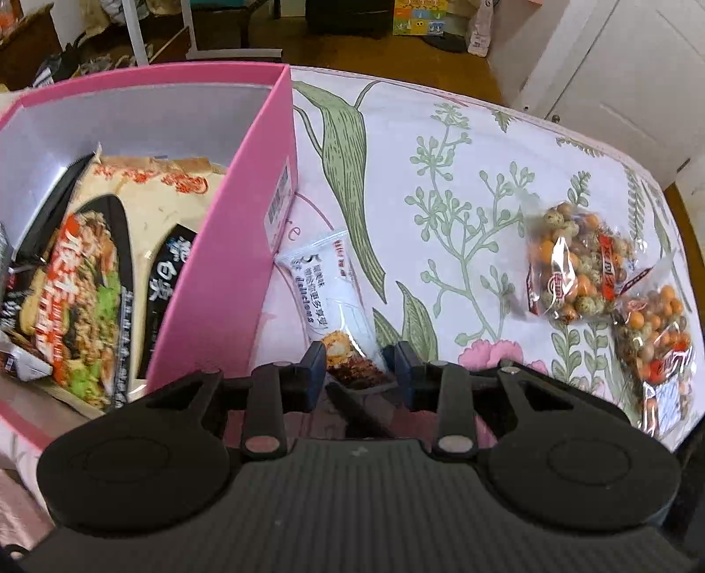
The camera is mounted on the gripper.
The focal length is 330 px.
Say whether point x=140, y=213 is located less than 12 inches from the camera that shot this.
yep
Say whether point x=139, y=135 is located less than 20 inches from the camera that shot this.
yep
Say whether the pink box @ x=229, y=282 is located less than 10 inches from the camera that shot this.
yep
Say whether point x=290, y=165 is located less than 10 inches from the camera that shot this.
yep
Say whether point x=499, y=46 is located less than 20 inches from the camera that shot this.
nope
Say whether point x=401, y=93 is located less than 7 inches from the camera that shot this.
nope
